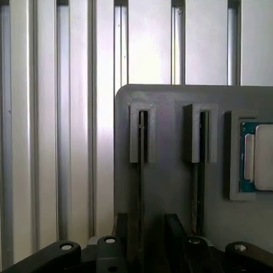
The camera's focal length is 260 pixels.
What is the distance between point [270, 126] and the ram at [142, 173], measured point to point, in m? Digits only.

0.085

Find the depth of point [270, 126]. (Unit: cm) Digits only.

16.5

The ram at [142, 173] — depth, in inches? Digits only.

6.4

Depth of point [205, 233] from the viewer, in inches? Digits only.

6.9

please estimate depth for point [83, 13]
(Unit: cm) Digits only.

17.6

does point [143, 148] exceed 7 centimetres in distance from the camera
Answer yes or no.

yes

